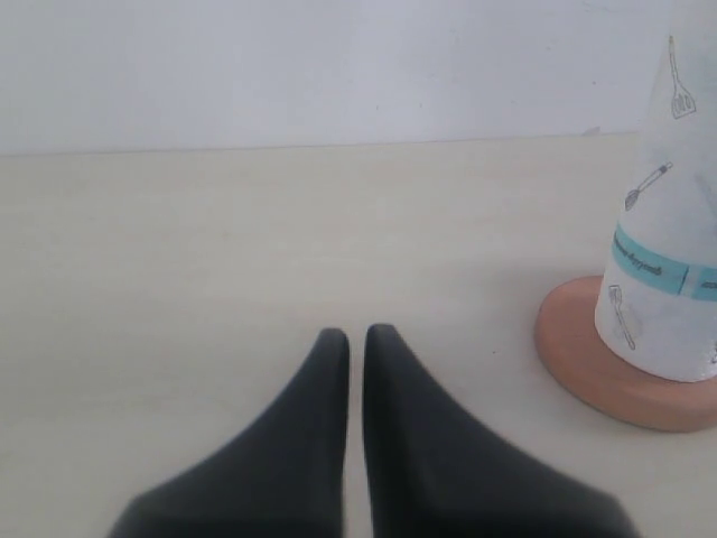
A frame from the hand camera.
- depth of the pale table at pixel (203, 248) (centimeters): 47.1
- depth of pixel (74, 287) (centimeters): 42.6
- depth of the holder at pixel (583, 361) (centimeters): 33.5
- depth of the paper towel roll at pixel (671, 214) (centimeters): 27.5
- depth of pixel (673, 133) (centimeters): 26.1
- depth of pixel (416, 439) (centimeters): 7.2
